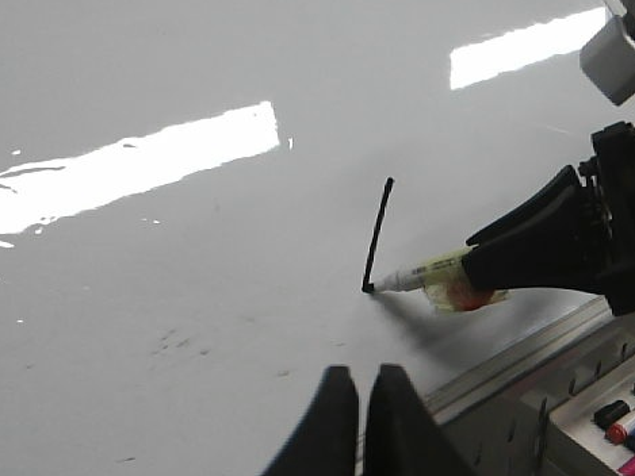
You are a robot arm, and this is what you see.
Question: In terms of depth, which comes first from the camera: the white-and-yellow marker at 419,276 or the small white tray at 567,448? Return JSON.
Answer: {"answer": "white-and-yellow marker"}

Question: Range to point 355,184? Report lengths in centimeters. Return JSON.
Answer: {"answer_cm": 42.4}

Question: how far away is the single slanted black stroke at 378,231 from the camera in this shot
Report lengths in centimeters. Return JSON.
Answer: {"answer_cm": 41.6}

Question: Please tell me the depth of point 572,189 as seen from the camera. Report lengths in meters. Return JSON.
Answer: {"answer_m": 0.323}

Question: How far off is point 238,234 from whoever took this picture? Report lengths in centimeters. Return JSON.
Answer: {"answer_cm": 38.1}

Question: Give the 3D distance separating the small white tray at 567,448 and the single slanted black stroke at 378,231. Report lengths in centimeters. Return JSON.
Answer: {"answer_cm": 28.6}

